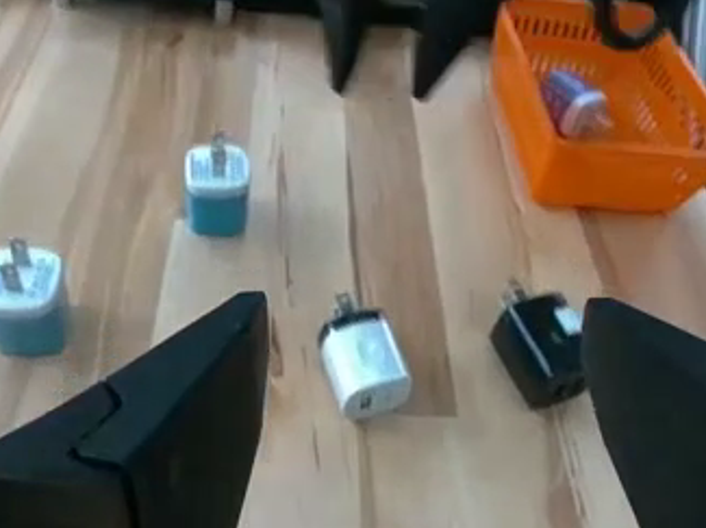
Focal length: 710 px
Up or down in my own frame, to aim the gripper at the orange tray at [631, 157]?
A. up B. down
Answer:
B
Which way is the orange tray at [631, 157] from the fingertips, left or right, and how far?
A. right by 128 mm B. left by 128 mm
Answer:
A
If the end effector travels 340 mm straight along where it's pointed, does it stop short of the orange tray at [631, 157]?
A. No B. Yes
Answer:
A
